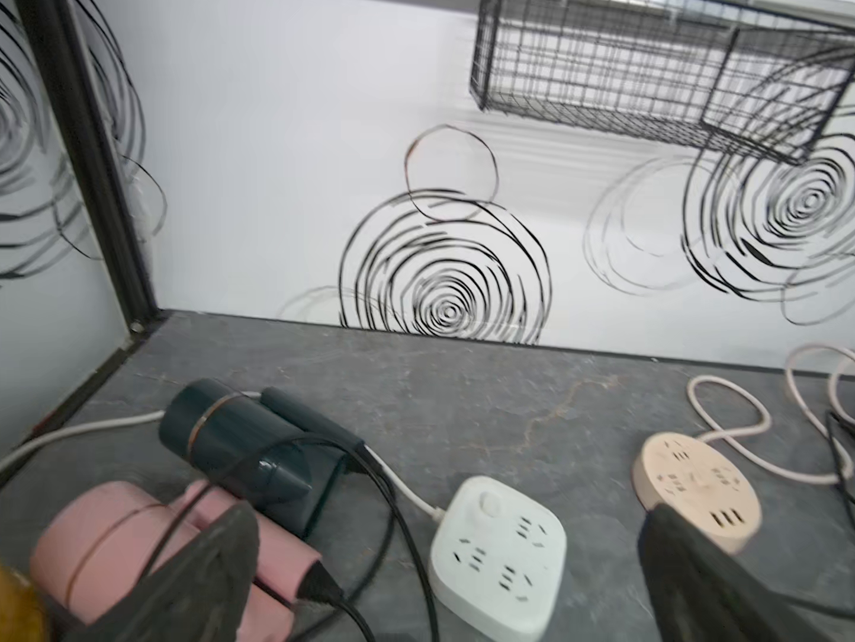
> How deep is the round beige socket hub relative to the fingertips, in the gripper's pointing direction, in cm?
21.4 centimetres along the approach axis.
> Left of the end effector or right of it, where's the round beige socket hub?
Should be right.
